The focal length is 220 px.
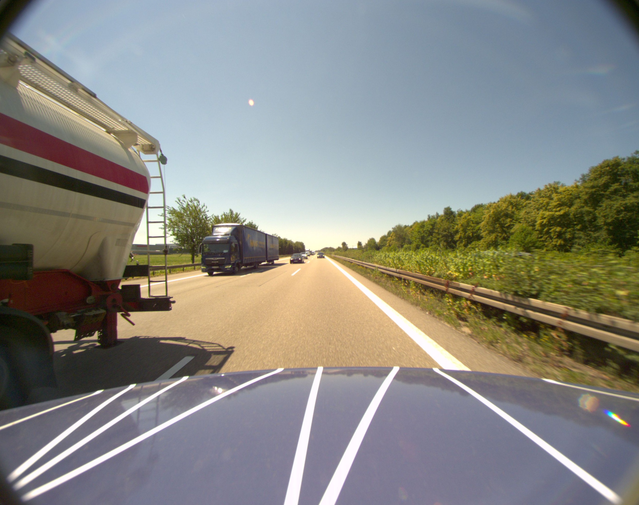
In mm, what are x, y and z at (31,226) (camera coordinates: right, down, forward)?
(-2897, -283, 2250)

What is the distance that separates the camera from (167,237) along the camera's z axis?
4315 mm

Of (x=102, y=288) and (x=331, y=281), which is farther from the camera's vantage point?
(x=331, y=281)

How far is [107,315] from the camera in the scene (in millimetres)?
3310

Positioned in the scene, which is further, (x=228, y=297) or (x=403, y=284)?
(x=403, y=284)

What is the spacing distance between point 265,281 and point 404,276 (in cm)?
793

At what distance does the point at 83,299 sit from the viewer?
3.18 metres

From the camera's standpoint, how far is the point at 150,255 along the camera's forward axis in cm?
433

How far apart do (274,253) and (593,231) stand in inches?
1765

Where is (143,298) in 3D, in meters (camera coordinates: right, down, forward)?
(-3.13, 0.77, 3.97)

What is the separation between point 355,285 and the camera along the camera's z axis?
36.2 ft

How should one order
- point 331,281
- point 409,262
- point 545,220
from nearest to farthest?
point 409,262, point 331,281, point 545,220

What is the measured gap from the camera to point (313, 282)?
12135 millimetres

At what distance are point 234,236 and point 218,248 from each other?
5.04 feet

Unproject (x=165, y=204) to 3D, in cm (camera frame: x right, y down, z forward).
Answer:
(-293, -95, 423)

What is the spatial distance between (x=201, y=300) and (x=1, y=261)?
6564 mm

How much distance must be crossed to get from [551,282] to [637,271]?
1600 millimetres

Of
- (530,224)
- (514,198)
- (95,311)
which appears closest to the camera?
(95,311)

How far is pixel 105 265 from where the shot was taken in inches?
129

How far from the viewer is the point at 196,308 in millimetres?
7150

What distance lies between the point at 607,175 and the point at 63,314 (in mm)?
52307

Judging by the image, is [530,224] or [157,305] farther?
[530,224]

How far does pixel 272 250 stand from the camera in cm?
3008
